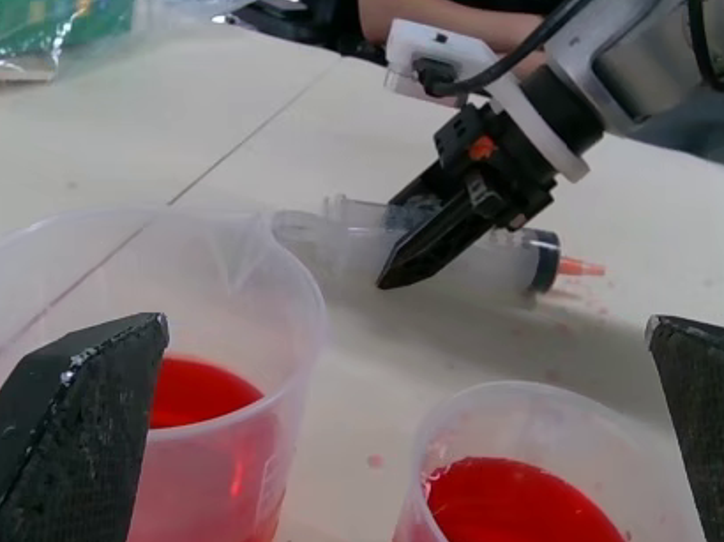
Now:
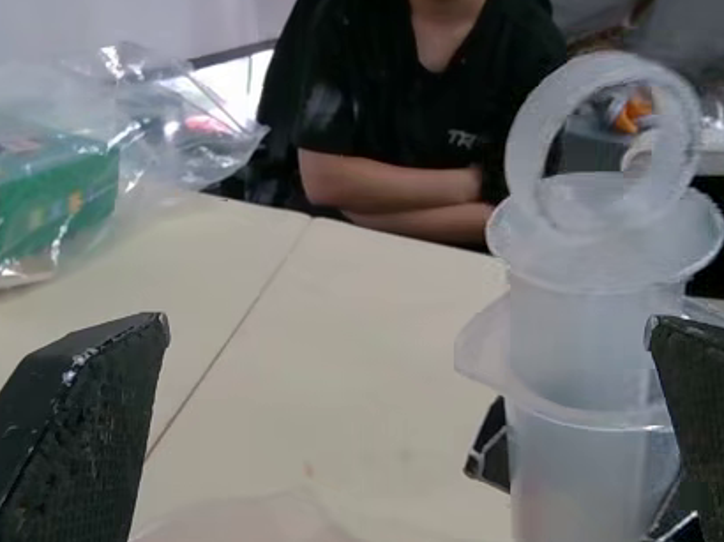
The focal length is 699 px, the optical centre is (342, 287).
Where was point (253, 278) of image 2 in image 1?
[267, 100]
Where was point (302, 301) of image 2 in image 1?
[317, 126]
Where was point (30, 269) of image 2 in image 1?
[29, 65]
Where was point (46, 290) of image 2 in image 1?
[46, 91]
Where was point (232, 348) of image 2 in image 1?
[232, 159]
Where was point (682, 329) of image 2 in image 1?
on the gripper
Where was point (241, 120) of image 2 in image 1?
out of view
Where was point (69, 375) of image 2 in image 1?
on the gripper
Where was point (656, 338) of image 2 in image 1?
on the gripper
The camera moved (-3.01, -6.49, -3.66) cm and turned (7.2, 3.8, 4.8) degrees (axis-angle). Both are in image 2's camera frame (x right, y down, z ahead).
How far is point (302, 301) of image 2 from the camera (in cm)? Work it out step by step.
In image 1: (317, 126)
Lens distortion: small
With the camera's turn undone = (317, 126) rotated by (-7.2, -3.8, -4.8) degrees = (262, 220)
Parallax in y = 220 − 301 = -81 px
Pixels from centre = 220 − 287 = -67 px
Depth = (focal length × move down − pixels from centre × move ahead) ÷ parallax = (699 × (-6.49) − (-67) × (-3.66)) ÷ (-81) = (-4536.51 − 245.22) ÷ (-81) = -4781.73 ÷ (-81) = 59.0 cm
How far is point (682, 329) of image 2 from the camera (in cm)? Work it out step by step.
In image 1: it moves with the camera, so can't triangulate
Depth ≈ 9.5 cm
